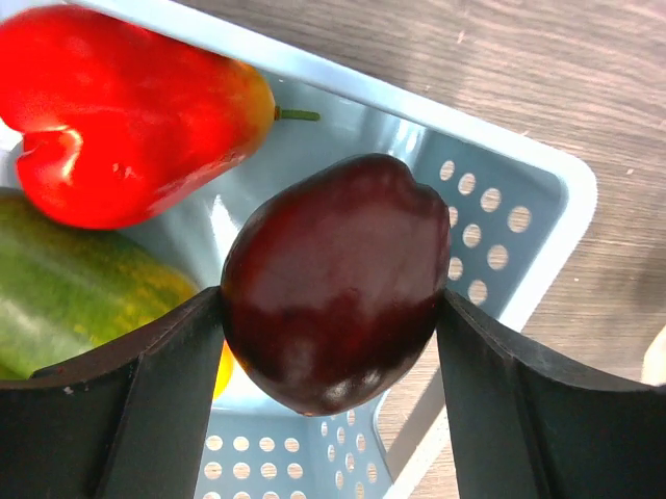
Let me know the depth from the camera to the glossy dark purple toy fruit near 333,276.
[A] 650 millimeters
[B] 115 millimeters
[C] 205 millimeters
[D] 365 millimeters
B
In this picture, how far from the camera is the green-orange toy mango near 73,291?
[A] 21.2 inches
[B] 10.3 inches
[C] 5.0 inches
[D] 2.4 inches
C
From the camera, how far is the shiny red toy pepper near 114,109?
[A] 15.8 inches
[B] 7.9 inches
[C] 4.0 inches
C
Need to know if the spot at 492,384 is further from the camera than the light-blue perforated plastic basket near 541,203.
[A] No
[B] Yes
A
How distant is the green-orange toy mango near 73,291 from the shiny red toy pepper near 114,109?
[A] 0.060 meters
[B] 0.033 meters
A
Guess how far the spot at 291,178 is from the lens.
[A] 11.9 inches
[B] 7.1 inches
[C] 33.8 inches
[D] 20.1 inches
B
